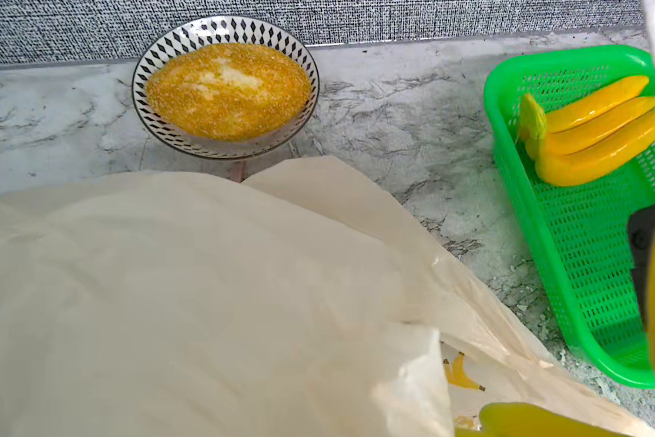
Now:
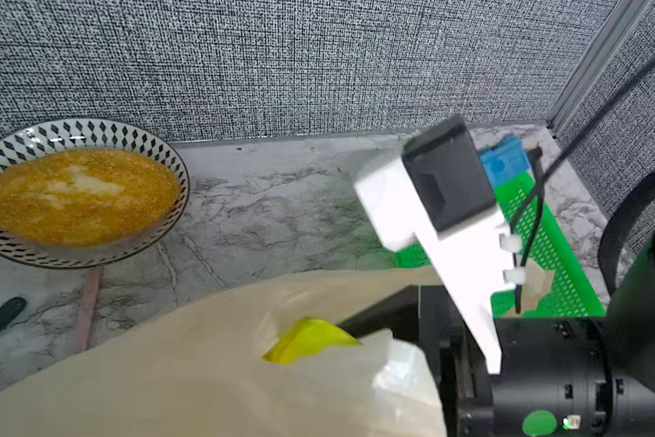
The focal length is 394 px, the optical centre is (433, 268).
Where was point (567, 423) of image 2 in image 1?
moved
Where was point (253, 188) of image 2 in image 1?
[377, 93]
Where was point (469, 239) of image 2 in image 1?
moved
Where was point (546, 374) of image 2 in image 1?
moved
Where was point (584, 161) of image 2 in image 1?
out of view
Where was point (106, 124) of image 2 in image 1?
[246, 22]
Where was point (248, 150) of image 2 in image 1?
[373, 53]
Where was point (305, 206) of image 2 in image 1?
[427, 114]
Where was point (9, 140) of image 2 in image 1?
[168, 37]
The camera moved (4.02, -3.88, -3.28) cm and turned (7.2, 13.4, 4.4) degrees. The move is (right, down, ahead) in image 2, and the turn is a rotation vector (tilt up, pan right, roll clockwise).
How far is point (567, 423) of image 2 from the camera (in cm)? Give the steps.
Same point in image 1: it moved, so can't triangulate
Depth by eye ≈ 17.3 cm
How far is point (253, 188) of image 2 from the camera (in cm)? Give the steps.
Same point in image 1: (377, 93)
Lens distortion: small, but non-square pixels can throw off triangulation
Depth by eye ≈ 55.9 cm
